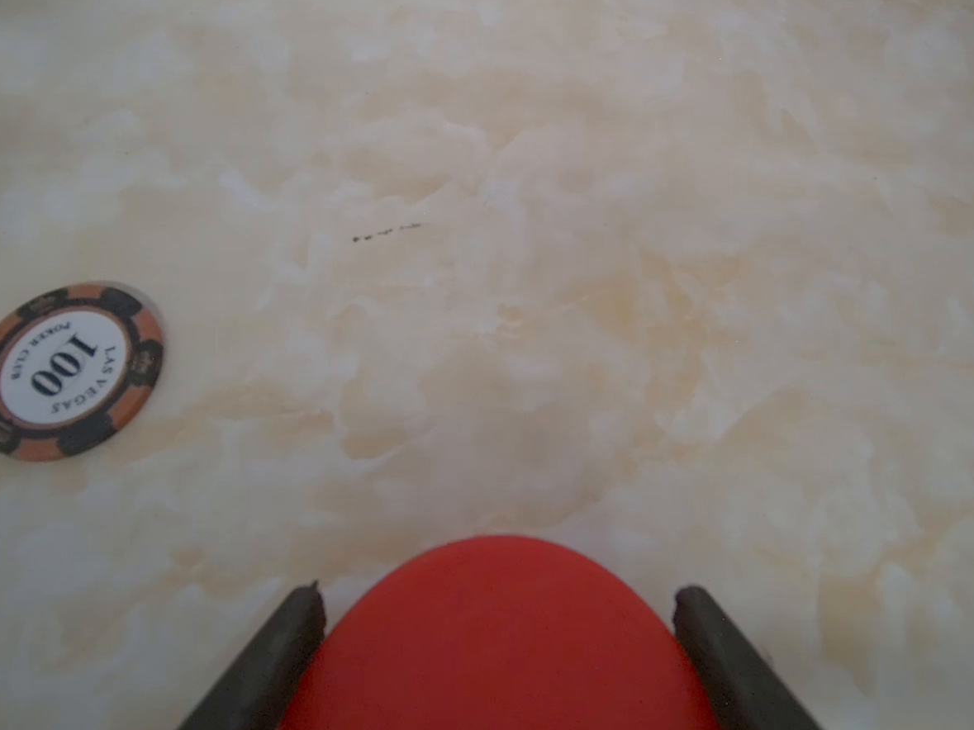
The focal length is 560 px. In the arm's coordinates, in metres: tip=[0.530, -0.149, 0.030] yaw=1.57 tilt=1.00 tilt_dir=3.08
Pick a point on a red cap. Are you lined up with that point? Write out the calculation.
Red cap: pixel (496, 684)
Going straight down, the gripper lands at: (502, 622)
Offset right in the image ≈ -0.003 m
Offset up in the image ≈ -0.008 m
Image right, in the arm's axes = (cos(yaw), sin(yaw)) = (cos(1.57), sin(1.57)) = (0.001, 1.000)
Image up, in the arm's axes = (-sin(yaw), cos(yaw)) = (-1.000, 0.001)
Move = offset right × image right + offset up × image up = -0.003 × (0.001, 1.000) + (-0.008) × (-1.000, 0.001) = (0.008, -0.003) m
New position = tip + move = (0.530, -0.149) + (0.008, -0.003) = (0.538, -0.152) m
Length of the move = √(0.008² + (-0.003)²) = 0.009 m
Lined up (within 0.02 m)? 0.009 < 0.02, so yes
